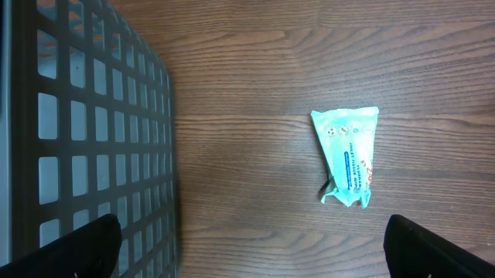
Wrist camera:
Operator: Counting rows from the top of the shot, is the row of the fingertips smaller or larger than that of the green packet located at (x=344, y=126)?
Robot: larger
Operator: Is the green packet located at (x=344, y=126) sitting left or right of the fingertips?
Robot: right
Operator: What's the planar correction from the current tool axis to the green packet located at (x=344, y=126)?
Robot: 4.9 inches right / 2.1 inches down
